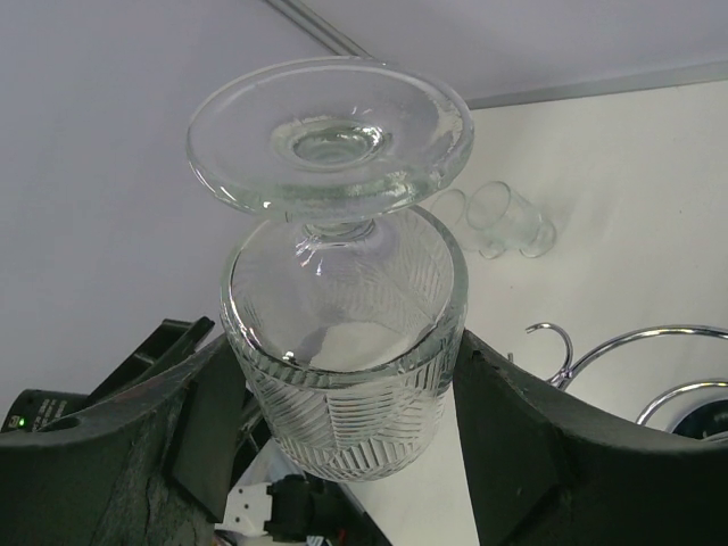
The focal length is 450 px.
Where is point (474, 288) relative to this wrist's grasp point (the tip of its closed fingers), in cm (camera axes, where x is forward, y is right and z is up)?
(52.5, 17.1, 0.3)

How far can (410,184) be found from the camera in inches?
3.42

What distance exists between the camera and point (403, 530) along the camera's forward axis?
0.623 m

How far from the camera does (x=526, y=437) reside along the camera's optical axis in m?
0.080

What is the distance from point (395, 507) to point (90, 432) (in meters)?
0.668

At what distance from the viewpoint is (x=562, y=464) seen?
0.216 feet

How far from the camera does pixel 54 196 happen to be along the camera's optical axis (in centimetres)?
70.0

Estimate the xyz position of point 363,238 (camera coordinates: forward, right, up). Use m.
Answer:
(0.114, 0.000, 0.010)

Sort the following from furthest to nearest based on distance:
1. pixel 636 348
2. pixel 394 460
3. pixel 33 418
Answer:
1. pixel 636 348
2. pixel 33 418
3. pixel 394 460

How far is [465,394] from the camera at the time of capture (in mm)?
122

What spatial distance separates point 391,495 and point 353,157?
26.46 inches

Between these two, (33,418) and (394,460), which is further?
(33,418)

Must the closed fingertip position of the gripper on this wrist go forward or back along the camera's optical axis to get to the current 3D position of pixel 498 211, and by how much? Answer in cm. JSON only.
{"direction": "forward", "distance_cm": 39.5}

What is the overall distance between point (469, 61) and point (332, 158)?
2.510 ft

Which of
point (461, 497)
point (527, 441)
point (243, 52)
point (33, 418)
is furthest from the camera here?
point (243, 52)

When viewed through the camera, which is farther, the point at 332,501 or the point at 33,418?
the point at 332,501

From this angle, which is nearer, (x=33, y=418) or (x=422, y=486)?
(x=33, y=418)

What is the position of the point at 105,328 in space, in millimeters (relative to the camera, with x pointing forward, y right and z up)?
(781, -458, -91)

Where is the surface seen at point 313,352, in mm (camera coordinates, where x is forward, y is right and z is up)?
(109, -12, -18)

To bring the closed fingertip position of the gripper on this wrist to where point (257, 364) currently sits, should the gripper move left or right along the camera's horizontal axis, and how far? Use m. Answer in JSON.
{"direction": "left", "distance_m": 0.023}

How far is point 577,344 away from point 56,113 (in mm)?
810

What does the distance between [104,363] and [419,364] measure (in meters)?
0.848

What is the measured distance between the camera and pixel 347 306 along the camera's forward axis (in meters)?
0.114

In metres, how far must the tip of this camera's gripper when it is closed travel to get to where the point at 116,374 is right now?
0.164

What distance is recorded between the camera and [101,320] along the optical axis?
0.775m

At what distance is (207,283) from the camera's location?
850 millimetres

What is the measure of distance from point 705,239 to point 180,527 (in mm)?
542
